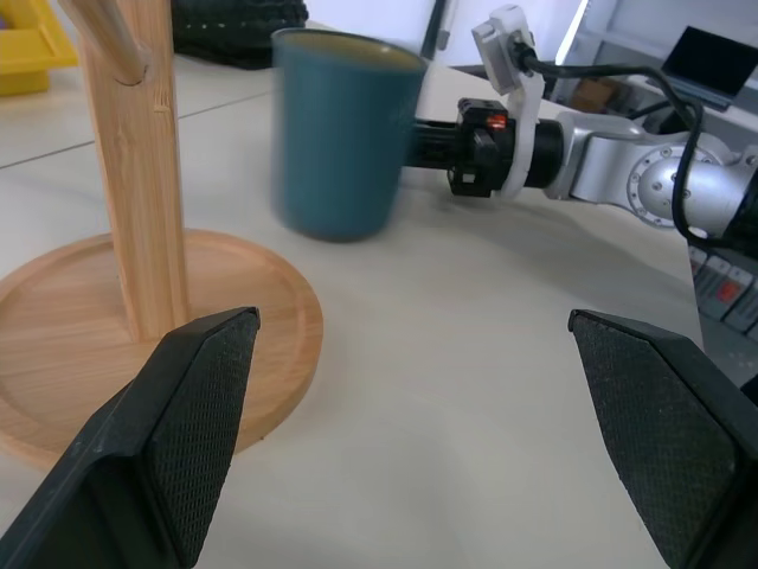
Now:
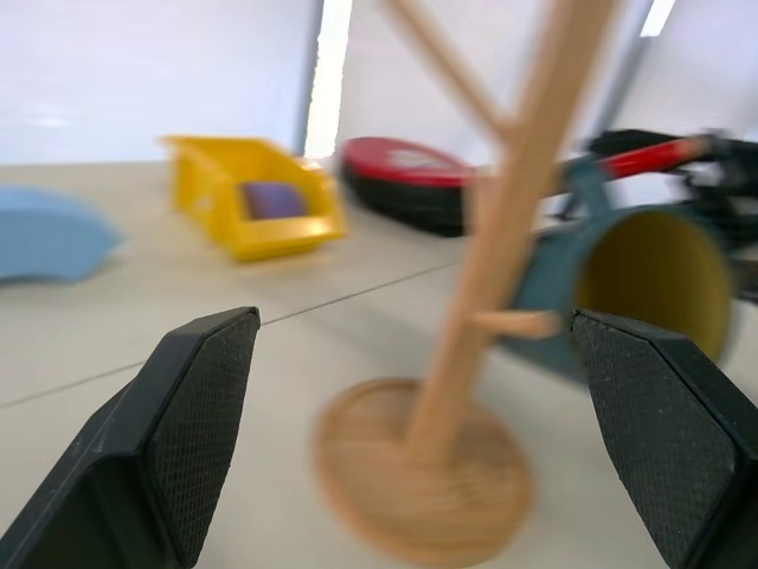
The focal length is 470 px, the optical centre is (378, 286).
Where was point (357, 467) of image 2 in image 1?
[47, 361]
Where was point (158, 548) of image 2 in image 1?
on the gripper
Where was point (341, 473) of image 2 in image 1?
[17, 375]
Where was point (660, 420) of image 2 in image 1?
on the gripper
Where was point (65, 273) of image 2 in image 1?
out of view
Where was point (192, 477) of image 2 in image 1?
on the gripper
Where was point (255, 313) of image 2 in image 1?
on the gripper
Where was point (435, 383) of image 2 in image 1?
[116, 210]
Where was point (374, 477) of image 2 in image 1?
[77, 369]
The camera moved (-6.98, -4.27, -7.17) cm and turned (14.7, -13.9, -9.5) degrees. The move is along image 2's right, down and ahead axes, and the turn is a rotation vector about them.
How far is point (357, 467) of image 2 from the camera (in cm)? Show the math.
Match in image 1: (47, 361)
Lens distortion: small
Without the rotation = (47, 361) rotated by (-14.7, 13.9, 9.5) degrees = (166, 429)
Shift in x = 166 - 357 = -191 px
Pixels from centre = 166 - 378 = -212 px
Depth = (focal length × move right - pixels from centre × move ahead) / shift = (470 × (-6.98) - (-212) × (-7.17)) / (-191) = (-3280.6 - 1520.04) / (-191) = -4800.64 / (-191) = 25.1 cm
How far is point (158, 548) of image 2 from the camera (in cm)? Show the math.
Match in image 1: it moves with the camera, so can't triangulate
Estimated depth ≈ 6.3 cm
